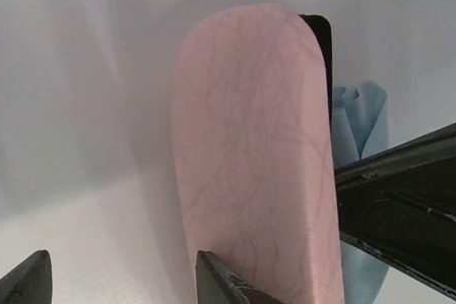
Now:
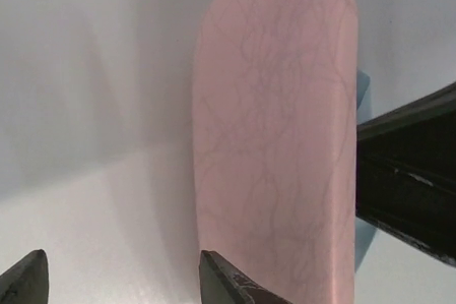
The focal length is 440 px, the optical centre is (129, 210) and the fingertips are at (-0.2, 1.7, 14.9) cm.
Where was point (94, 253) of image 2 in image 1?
[96, 281]
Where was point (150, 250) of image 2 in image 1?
[155, 279]
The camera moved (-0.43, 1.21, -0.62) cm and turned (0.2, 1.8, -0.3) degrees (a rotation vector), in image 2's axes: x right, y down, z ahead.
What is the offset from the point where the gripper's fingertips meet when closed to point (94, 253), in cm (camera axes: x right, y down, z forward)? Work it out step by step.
Match in image 1: (96, 281)
Lens distortion: small
With the camera's turn undone = (96, 281) rotated by (-0.2, -1.8, 0.3) degrees = (82, 283)
Parallax in y = 283 - 253 = 30 px
Pixels from centre = 283 - 210 = 73 px
Depth = (focal length × move down - pixels from centre × move ahead) / parallax = (440 × 1.21 - 73 × (-0.62)) / 30 = (532.4 - (-45.26)) / 30 = 577.66 / 30 = 19.3 cm
Right of the camera = (x - centre x) × depth / focal length = (94 - 129) × 19.3 / 440 = -1.5 cm
Down from the camera = (y - centre y) × depth / focal length = (253 - 210) × 19.3 / 440 = 1.9 cm
Offset = (right, down, depth) - fingertips = (-1.5, 1.9, 19.3) - (-0.2, 1.7, 14.9) = (-1.3, 0.2, 4.4) cm
If I closed now, would that point be between the fingertips? no
